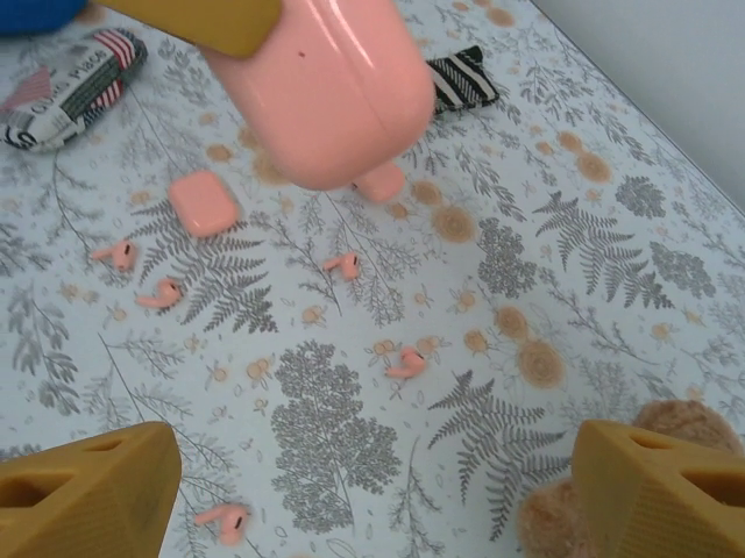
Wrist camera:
tool tip to the salmon-pink charging case located at (320,87) (metres): 0.078
the cloth located at (349,442) forward offset from the jaw tips along the gripper's pointing direction (metres): 0.171
the cloth located at (349,442) sideways correction (metres; use signs: + is left): 0.018
